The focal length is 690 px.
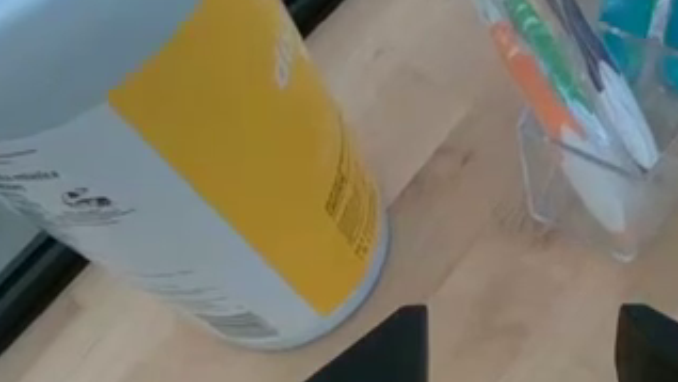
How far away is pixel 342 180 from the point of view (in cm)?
26.8

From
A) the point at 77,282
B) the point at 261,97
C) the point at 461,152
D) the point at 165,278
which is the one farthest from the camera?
the point at 77,282

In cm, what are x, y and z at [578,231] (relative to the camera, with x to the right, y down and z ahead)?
(11.1, 1.9, 30.5)

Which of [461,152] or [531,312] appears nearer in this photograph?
[531,312]

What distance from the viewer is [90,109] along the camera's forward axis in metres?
0.168

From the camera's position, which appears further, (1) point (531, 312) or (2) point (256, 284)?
(1) point (531, 312)

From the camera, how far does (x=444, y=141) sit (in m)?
0.349

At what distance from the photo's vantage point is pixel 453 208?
12.99 inches

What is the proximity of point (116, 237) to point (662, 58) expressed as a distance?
9.10 inches

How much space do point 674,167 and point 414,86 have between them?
0.463ft

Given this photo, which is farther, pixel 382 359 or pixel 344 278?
pixel 344 278

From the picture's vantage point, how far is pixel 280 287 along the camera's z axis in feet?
0.875

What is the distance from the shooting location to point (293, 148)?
0.753 feet

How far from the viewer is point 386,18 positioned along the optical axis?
39.8 centimetres

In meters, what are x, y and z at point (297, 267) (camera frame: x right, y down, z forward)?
(-0.014, 0.029, 0.265)

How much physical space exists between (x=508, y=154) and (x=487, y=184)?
0.064 ft

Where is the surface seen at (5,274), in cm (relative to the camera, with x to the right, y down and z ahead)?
(-16.0, 4.1, 36.6)

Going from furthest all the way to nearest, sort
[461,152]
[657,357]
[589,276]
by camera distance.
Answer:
[461,152]
[589,276]
[657,357]

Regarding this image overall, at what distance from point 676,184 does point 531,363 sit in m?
0.107

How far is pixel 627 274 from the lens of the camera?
29.0 cm

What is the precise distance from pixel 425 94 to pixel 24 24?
0.243 meters

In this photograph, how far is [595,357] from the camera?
27.8 cm

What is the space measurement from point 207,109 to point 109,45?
0.035 metres
